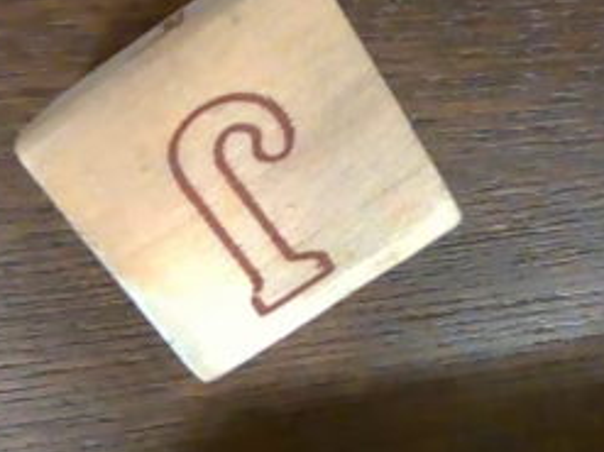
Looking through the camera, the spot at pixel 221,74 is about 69 millimeters away.
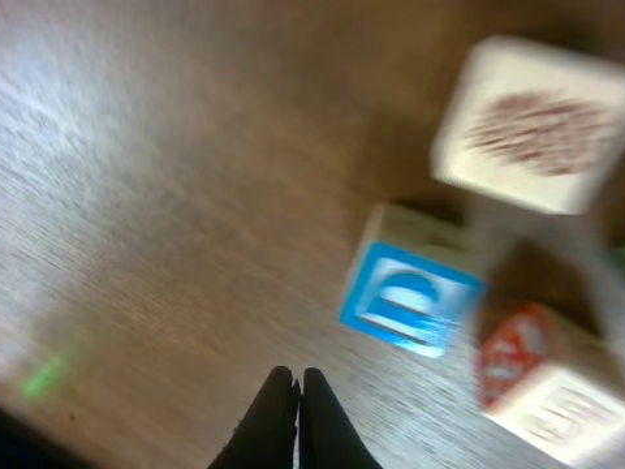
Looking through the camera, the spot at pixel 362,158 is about 132 millimeters away.
